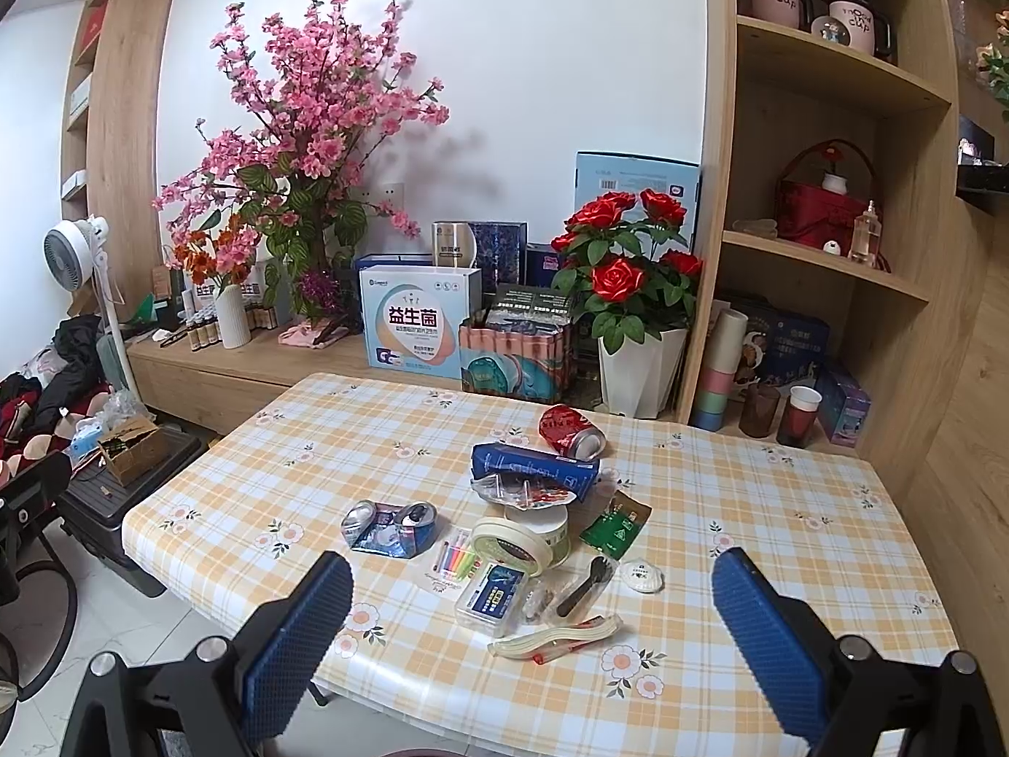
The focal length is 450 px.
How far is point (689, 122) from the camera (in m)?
0.809
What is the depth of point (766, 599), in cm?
8.7
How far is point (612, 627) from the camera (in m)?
0.399
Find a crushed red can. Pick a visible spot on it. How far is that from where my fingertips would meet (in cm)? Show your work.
Where the fingertips would meet: at (538, 554), depth ≈ 12.9 cm
Crushed red can: at (568, 432), depth ≈ 69.7 cm
Ahead = object depth - fingertip depth = 69.7 - 12.9 = 56.8 cm
Right of the fingertips ≈ 5.1 cm
Down from the fingertips ≈ -3.4 cm
Distance = √(ahead² + right² + down²) = √(56.8² + 5.1² + (-3.4)²) = 57.1 cm
